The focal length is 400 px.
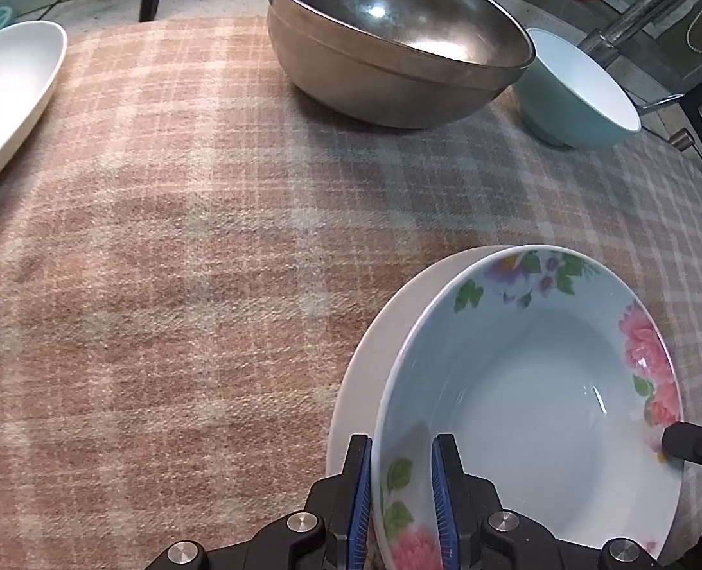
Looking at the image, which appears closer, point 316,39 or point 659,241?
point 316,39

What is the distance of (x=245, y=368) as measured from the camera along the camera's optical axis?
0.489 ft

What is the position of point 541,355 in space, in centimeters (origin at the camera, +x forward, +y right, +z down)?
(15.7, 8.3, 3.0)

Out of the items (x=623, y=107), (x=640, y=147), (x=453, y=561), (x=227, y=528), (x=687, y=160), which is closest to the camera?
(x=453, y=561)

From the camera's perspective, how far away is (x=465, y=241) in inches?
7.75

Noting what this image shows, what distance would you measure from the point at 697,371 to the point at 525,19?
1.443 ft

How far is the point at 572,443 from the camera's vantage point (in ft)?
0.495

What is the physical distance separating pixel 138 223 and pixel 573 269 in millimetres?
189

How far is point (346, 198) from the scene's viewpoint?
0.187m

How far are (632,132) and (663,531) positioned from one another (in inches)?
9.83

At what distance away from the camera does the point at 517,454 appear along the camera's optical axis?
0.468 ft

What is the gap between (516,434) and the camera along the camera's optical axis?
0.476ft

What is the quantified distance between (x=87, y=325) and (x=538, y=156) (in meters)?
0.284

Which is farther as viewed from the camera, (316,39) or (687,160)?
(687,160)

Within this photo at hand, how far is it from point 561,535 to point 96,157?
29.1cm

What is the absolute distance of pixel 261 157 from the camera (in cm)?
18.3

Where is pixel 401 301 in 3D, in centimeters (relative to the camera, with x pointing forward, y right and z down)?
(14.7, 1.9, 0.6)

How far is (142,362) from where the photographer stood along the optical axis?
5.44 inches

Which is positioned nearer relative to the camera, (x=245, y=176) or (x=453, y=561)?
(x=453, y=561)

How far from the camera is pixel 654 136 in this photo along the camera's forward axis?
36.2cm

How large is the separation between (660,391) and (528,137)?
19.5cm

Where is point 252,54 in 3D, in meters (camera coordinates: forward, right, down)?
(0.214, -0.065, -0.147)

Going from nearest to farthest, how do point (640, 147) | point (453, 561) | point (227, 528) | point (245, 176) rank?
1. point (453, 561)
2. point (227, 528)
3. point (245, 176)
4. point (640, 147)
